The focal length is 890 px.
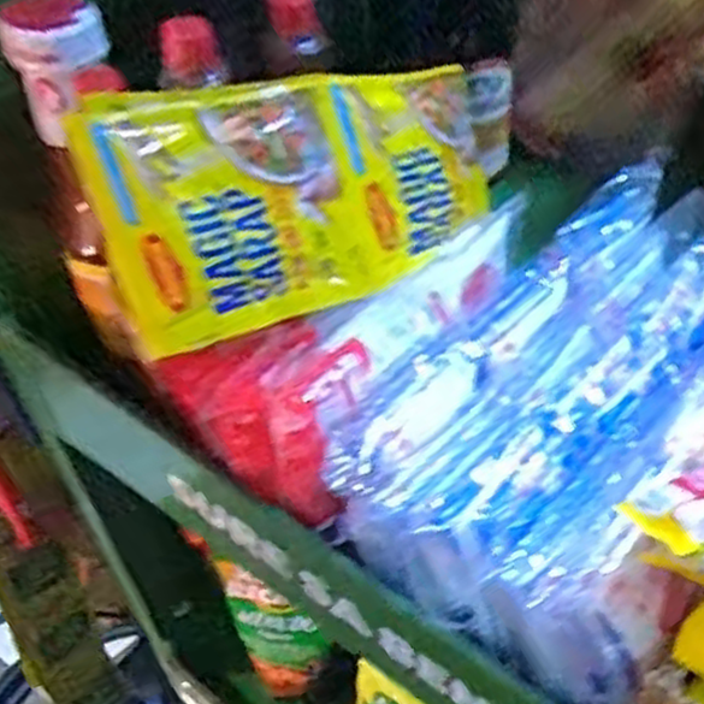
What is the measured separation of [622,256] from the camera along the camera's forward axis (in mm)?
373

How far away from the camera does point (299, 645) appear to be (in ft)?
1.811

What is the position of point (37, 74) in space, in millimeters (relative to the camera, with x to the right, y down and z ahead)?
(-99, -87, 347)

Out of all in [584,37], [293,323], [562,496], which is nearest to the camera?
[562,496]

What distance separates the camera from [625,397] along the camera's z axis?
31.9cm

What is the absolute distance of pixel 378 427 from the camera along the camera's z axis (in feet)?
1.001

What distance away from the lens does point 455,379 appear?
1.057 ft

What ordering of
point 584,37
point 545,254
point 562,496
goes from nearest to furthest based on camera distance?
point 562,496 → point 545,254 → point 584,37

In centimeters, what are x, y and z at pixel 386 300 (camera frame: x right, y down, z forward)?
(1.4, -1.7, 33.3)

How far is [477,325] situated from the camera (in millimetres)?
338

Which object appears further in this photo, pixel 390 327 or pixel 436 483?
pixel 390 327

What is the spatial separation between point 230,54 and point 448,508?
18.6cm

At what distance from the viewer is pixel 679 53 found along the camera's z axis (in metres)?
0.497

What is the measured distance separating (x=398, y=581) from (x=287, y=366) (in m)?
0.082

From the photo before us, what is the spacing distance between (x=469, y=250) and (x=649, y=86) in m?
0.232

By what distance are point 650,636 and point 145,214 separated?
0.639 feet

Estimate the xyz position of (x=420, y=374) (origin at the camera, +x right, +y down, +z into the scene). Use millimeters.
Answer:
(26, 9, 324)

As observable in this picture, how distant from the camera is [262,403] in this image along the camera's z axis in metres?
0.315

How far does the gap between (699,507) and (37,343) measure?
39.7cm

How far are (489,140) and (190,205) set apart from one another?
257 mm

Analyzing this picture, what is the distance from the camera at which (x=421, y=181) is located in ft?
1.129

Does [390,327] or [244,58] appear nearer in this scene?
[390,327]

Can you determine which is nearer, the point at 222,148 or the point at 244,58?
the point at 222,148
